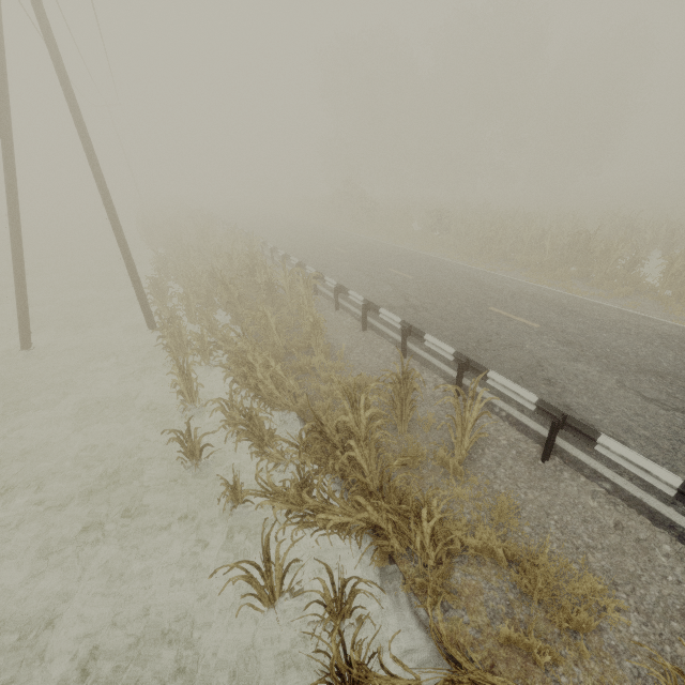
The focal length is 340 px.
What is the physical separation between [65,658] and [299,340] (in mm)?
7464

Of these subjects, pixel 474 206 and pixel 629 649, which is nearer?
pixel 629 649

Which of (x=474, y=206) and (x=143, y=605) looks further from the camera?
(x=474, y=206)

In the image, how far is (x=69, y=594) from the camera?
199 inches

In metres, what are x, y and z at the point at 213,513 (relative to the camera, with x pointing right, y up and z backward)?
(-2.32, -3.07, -6.16)

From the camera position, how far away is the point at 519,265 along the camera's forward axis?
16.2m

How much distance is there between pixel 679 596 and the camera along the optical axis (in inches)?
158

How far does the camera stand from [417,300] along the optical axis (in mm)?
12211

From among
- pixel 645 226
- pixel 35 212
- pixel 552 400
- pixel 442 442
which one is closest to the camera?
pixel 442 442

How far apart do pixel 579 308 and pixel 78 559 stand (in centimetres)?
1386

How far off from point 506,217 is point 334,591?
24.2 metres

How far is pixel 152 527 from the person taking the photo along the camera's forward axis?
597 cm

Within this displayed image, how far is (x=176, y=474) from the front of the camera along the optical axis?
275 inches

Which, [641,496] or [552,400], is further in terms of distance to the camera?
[552,400]

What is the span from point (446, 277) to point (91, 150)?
12.7 meters

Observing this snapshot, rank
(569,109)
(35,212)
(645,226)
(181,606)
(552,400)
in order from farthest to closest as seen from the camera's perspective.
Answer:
1. (35,212)
2. (569,109)
3. (645,226)
4. (552,400)
5. (181,606)

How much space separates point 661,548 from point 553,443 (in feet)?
5.60

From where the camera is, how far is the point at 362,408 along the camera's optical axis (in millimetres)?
5211

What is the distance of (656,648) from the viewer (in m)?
3.61
